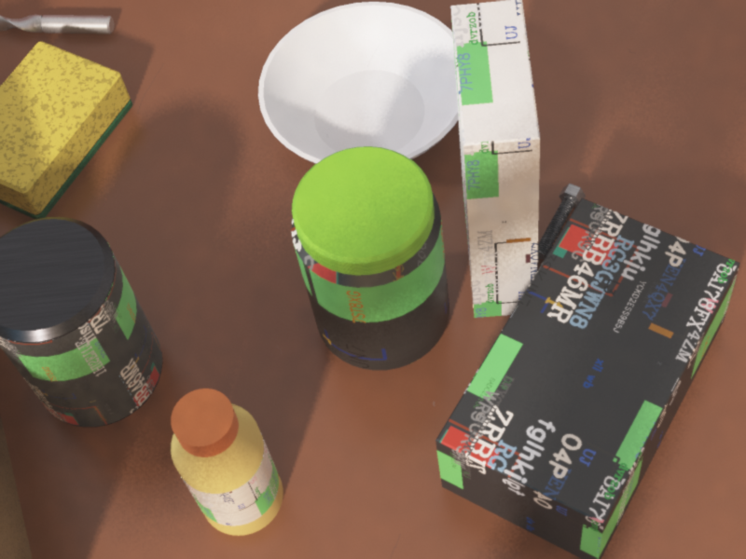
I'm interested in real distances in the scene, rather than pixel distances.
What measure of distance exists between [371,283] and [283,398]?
116 mm

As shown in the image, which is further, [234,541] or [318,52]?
[318,52]

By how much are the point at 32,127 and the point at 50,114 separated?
1.4cm

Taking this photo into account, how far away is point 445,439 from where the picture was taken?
623 mm

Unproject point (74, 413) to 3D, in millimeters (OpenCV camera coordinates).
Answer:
(-164, 73, 697)

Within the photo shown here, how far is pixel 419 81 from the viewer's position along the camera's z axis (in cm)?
81.4

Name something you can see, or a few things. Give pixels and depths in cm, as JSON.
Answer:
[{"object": "jar", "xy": [372, 256], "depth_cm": 61.8}, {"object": "can", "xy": [75, 322], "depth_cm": 62.6}]

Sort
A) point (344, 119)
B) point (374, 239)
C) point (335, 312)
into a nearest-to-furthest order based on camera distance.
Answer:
point (374, 239) → point (335, 312) → point (344, 119)

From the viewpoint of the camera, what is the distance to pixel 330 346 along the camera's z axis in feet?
2.337

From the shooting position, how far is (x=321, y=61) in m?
0.821

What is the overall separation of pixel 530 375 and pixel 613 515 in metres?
0.079

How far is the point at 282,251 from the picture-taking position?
0.765 meters

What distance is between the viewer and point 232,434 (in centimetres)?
60.2

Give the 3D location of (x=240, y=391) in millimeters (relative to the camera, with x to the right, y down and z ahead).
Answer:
(-75, 64, 719)

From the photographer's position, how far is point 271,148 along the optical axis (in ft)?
2.643

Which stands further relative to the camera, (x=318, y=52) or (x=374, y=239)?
(x=318, y=52)

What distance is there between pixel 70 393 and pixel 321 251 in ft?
0.535

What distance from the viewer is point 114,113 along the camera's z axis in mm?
818
